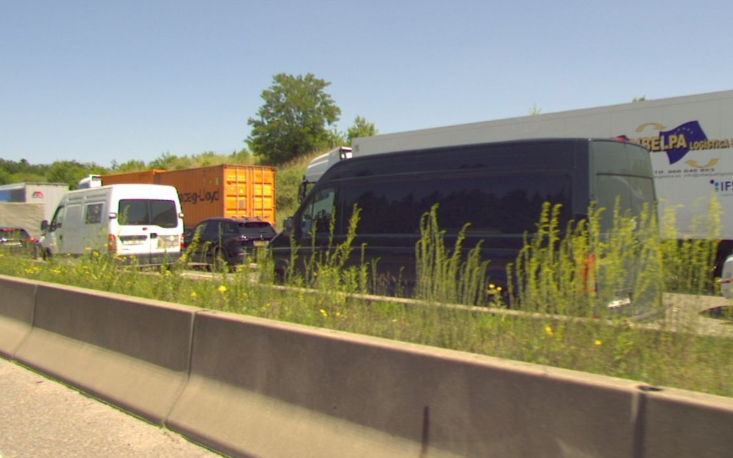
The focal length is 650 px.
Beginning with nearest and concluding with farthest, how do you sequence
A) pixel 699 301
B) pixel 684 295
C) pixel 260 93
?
pixel 699 301, pixel 684 295, pixel 260 93

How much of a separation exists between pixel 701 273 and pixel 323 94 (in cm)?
5744

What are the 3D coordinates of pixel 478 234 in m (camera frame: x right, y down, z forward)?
(1.36, 0.07, 7.75)

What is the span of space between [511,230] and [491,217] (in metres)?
0.34

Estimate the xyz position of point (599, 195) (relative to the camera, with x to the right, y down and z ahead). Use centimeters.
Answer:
(247, -35, 666)

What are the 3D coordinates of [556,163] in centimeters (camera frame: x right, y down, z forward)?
(213, -72, 712)

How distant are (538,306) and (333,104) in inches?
1994

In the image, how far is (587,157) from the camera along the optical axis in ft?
22.1

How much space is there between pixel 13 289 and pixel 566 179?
654 centimetres

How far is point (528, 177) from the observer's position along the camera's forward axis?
732 centimetres

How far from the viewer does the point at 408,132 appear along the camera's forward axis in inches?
742

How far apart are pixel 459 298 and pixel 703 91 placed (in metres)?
8.06

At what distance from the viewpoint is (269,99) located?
55523 millimetres

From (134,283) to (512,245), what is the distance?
4.47 metres

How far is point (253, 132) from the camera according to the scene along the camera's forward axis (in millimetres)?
56420

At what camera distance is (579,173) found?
6.87 m

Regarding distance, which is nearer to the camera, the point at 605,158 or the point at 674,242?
the point at 674,242

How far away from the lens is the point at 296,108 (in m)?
53.5

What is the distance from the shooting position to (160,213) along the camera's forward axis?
18789mm

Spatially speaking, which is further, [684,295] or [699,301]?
[684,295]

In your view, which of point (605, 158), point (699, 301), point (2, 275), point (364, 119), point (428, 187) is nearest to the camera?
point (699, 301)

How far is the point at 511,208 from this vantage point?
7383 mm

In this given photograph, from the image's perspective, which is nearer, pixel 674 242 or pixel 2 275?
pixel 674 242
